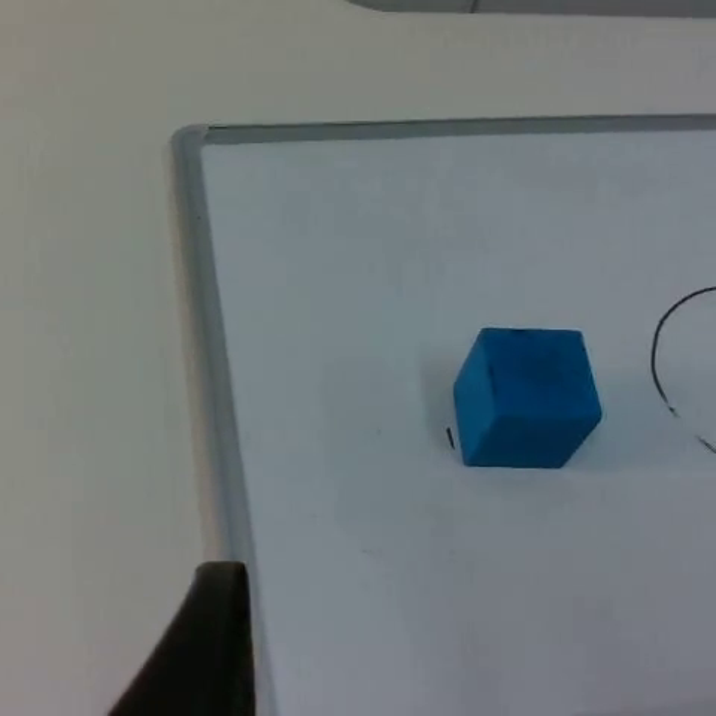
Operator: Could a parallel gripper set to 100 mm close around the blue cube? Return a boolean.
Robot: true
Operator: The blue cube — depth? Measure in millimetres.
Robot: 414 mm
